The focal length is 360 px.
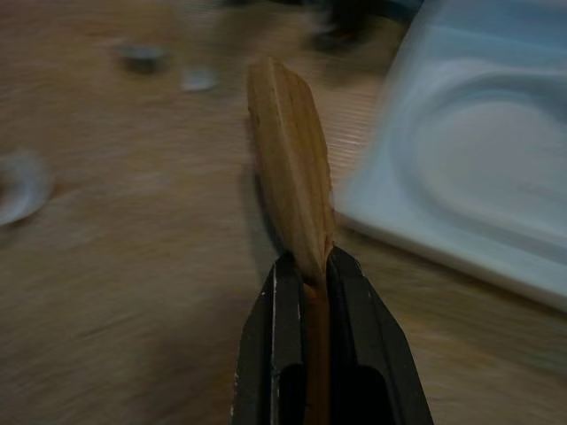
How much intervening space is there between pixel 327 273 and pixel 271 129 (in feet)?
0.182

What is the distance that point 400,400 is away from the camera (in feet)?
0.207

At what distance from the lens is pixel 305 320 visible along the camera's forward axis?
78 mm

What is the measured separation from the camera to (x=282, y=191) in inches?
4.28

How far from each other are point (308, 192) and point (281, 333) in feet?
0.145

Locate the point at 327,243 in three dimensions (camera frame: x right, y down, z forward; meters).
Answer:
(0.012, 0.010, 0.099)

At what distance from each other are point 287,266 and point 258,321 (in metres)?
0.021

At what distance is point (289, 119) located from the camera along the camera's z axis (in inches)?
4.68

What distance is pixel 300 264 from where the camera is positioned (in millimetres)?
96

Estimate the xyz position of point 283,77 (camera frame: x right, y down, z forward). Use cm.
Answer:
(0.0, -4.7, 13.0)

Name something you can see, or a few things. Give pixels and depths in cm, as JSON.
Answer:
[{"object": "flat wooden stick", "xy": [292, 169], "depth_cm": 10.8}]

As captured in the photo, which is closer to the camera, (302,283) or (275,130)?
(302,283)

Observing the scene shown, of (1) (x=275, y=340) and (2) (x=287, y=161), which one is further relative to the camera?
(2) (x=287, y=161)

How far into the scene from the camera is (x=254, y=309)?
8.0 centimetres

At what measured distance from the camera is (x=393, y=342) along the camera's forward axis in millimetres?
68

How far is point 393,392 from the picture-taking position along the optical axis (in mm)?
64

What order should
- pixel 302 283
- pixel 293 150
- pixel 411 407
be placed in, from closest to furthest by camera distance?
pixel 411 407, pixel 302 283, pixel 293 150
